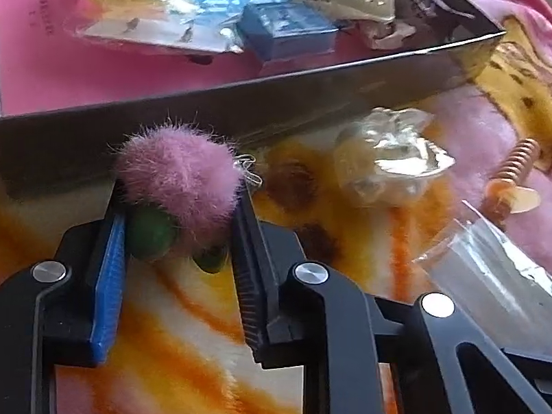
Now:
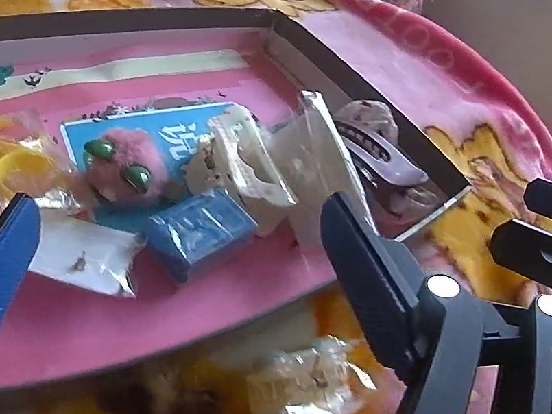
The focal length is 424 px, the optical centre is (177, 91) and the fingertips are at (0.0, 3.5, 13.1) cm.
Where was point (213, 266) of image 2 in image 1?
[294, 52]
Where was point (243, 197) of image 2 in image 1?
[318, 7]
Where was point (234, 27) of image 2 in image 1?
out of view
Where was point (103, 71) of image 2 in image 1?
out of view
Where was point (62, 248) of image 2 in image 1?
[164, 28]
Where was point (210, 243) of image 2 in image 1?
[295, 30]
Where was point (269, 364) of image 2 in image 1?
[353, 132]
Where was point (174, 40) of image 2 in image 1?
out of view
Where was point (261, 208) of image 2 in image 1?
[336, 16]
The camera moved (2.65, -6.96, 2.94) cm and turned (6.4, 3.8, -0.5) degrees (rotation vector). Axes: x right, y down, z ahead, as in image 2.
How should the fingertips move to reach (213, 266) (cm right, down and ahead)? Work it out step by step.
Match in image 1: (294, 52)
Lens distortion: too large to triangulate
Depth ≈ 17.5 cm
Right of the camera ≈ 1.6 cm
Down from the camera ≈ 7.7 cm
From the fingertips = (right, down, depth) − fingertips = (1.6, 7.7, 17.5) − (0.0, 3.5, 13.1) = (1.6, 4.2, 4.4) cm
Would the fingertips close on that exact spot? no
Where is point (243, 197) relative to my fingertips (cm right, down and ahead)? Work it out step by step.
Match in image 1: (318, 7)
Lens distortion: small
Corrected for the turn = (318, 7) rotated by (-6.4, -3.8, 0.5) degrees = (286, 58)
Disparity in y = 58 − 197 = -139 px
Pixels from centre = 58 − 91 = -33 px
Depth = (focal length × move down − pixels from centre × move ahead) ÷ disparity = (424 × (-6.96) − (-33) × 2.94) ÷ (-139) = (-2951.04 − (-97.02)) ÷ (-139) = -2854.02 ÷ (-139) = 20.5 cm
Right of the camera = (x − centre x) × depth ÷ focal length = (243 − 177) × 20.5 ÷ 424 = 3.2 cm
Down from the camera = (y − centre y) × depth ÷ focal length = (197 − 91) × 20.5 ÷ 424 = 5.1 cm
From the fingertips = (right, down, depth) − fingertips = (3.2, 5.1, 20.5) − (0.0, 3.5, 13.1) = (3.2, 1.6, 7.4) cm
Would the fingertips close on that exact spot? no
